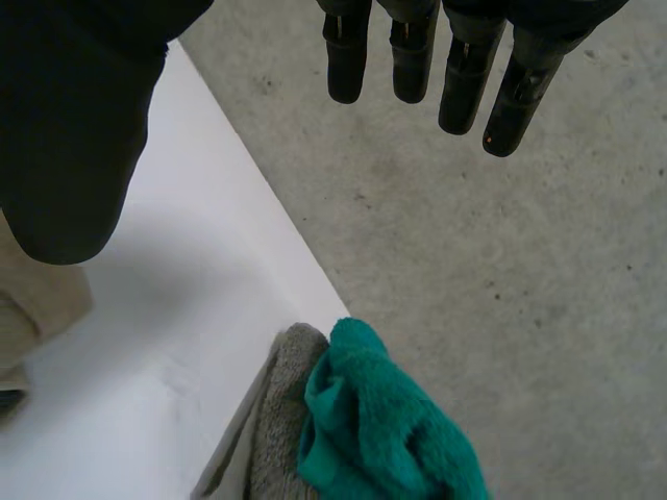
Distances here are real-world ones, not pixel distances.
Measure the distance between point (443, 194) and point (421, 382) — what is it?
12.23 inches

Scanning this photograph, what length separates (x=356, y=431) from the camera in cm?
21.5

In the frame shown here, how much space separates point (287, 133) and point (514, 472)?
0.672 m

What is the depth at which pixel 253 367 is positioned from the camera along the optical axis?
0.334 metres

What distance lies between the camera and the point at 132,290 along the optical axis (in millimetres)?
258

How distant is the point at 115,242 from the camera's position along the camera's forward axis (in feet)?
0.868

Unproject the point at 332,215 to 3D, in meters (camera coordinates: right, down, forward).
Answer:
(0.005, -0.047, 0.610)

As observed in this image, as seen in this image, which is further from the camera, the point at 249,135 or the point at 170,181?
the point at 249,135

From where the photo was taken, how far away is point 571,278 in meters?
0.587

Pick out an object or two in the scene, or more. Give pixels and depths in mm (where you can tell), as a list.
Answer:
- tan shorts [31,302]
- teal cloth [386,427]: 187 mm

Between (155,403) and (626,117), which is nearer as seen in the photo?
(155,403)

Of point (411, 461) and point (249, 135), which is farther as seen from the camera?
point (249, 135)

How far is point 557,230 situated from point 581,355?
0.204 m

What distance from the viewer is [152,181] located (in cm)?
33.5

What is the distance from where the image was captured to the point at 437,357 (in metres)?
0.653

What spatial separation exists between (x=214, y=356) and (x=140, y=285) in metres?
0.074

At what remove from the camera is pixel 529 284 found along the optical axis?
1.962ft

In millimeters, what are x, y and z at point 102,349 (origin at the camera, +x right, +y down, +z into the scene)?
(-122, 55, 218)
